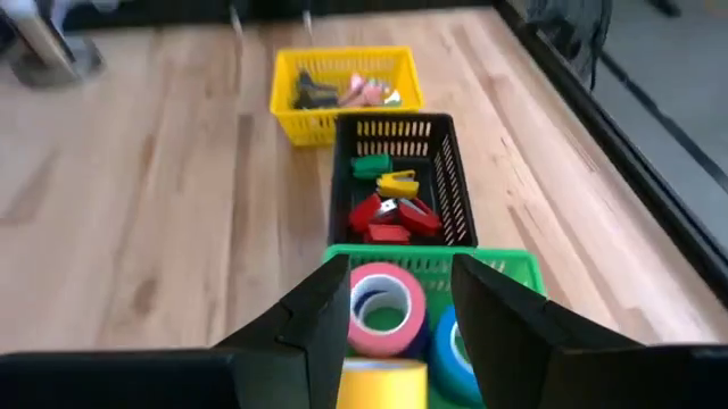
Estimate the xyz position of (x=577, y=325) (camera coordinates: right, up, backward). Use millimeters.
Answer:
(37, -21, -65)

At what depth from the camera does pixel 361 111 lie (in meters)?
0.355

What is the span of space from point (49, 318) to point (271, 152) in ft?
0.771

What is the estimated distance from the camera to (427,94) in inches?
18.30

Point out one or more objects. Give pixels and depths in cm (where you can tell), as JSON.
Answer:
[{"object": "black bin", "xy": [446, 170], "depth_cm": 34.5}, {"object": "yellow bin", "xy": [290, 109]}]

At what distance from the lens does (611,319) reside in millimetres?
295

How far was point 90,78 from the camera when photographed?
475 mm

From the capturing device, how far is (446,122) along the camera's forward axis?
356 millimetres

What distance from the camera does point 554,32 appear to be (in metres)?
0.525

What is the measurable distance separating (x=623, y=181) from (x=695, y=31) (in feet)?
9.324

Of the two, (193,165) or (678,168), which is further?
(678,168)

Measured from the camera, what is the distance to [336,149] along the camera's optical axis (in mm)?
330

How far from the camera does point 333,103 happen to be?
41.7 cm

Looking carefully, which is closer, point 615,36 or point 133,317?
point 133,317

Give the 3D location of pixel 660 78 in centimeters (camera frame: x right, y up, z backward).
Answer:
(159.7, 70.1, -200.5)

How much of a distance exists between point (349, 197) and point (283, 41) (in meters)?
0.314

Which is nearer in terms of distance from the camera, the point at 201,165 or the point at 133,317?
the point at 133,317

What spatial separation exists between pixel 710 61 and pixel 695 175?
104.2 cm
